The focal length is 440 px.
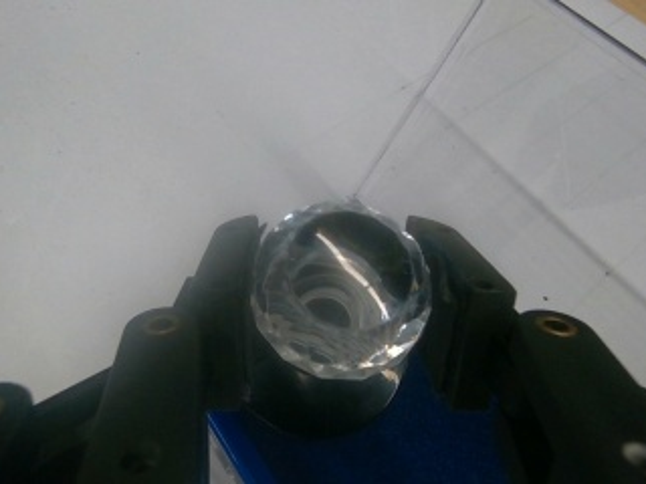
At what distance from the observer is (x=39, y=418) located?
0.06 metres

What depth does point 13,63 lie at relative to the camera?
7.73 inches

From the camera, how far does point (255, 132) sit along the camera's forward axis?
7.61 inches

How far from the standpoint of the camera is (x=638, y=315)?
0.17 m

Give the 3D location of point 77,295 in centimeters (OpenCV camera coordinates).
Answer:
(-8.7, 1.9, 15.1)

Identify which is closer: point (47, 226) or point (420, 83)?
point (47, 226)

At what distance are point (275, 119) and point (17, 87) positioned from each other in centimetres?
11.9

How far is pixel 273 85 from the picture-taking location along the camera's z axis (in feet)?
0.68

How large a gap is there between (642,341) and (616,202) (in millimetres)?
62

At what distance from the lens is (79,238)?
161mm

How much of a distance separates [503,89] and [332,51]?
8.8 centimetres

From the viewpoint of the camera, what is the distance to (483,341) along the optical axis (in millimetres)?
78

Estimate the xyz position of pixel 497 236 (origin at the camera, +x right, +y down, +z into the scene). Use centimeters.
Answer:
(7.1, -0.2, 18.2)

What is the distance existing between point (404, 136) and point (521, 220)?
0.06 metres

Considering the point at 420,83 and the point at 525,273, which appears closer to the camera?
the point at 525,273

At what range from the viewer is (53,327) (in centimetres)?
14.5
